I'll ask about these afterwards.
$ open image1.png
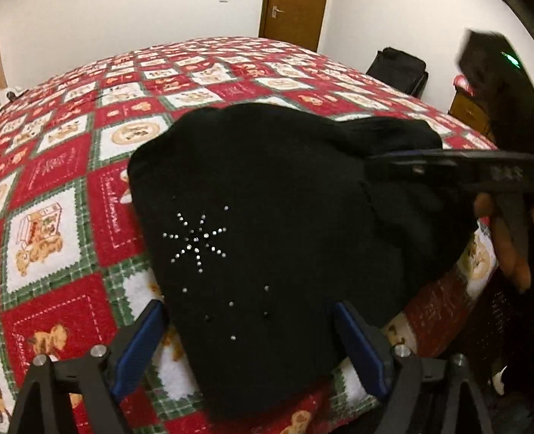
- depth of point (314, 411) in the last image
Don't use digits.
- nine centimetres
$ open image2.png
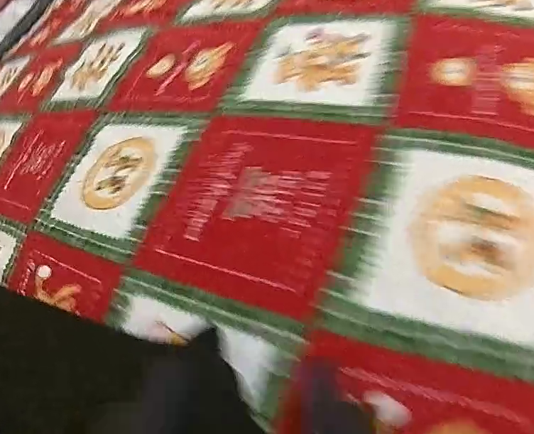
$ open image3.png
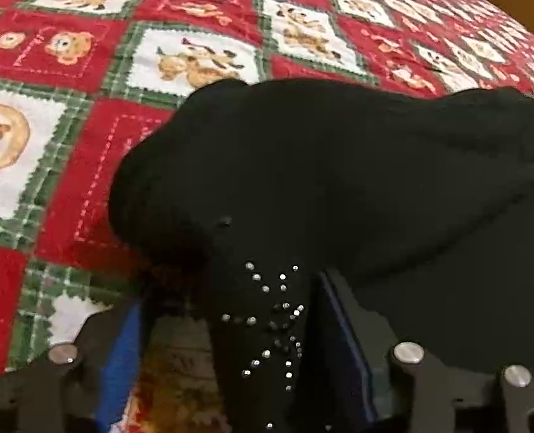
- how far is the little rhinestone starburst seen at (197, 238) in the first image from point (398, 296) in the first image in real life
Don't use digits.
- twelve centimetres
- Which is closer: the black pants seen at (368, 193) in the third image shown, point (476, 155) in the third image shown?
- the black pants seen at (368, 193) in the third image shown
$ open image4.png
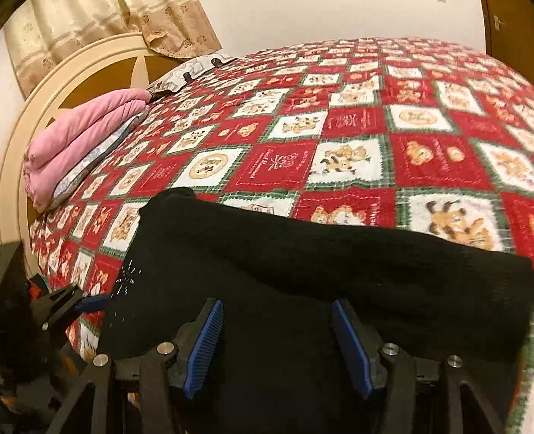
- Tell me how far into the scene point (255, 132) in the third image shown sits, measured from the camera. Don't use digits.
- twelve centimetres
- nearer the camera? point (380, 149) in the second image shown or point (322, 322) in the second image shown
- point (322, 322) in the second image shown
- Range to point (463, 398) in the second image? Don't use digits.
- twelve centimetres
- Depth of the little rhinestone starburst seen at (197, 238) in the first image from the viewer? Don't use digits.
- ten centimetres
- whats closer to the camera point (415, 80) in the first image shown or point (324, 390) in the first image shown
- point (324, 390) in the first image shown
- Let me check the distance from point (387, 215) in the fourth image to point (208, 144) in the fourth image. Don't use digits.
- twenty-eight centimetres
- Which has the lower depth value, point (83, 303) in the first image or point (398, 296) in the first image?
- point (83, 303) in the first image
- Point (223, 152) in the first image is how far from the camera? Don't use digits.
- twelve centimetres
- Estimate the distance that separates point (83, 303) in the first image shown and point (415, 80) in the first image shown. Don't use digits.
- two hundred fifty centimetres
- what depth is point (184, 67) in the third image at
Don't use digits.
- twenty-one centimetres
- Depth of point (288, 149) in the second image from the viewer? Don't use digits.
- twenty centimetres
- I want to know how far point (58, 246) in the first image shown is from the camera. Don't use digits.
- eleven centimetres
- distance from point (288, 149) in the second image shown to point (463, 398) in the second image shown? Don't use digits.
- thirteen centimetres
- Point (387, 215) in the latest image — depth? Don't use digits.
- sixteen centimetres
